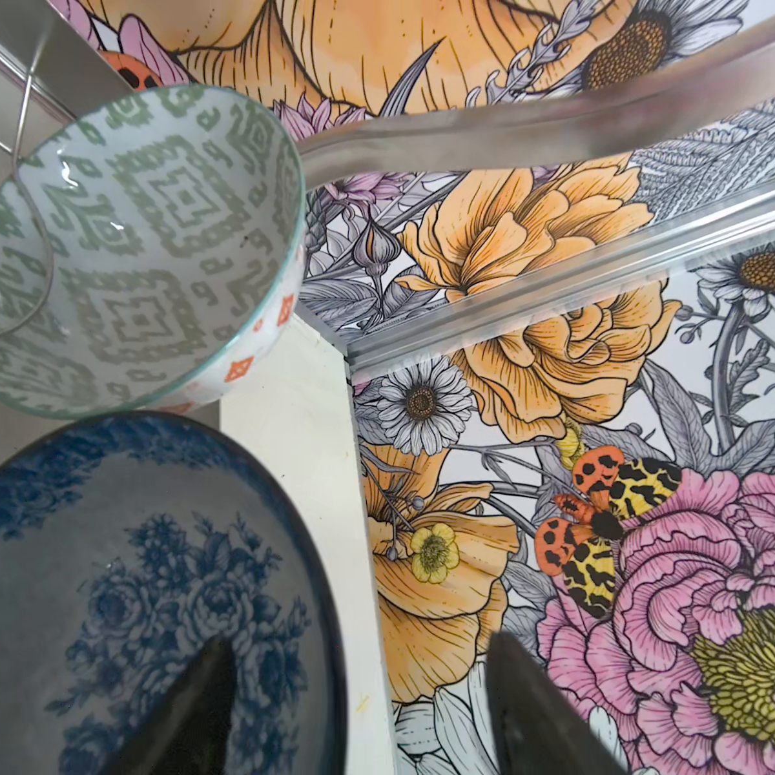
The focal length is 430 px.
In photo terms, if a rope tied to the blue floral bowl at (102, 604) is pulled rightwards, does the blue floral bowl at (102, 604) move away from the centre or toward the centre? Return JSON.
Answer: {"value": "toward the centre"}
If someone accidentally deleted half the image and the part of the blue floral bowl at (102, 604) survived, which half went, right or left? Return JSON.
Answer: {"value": "right"}
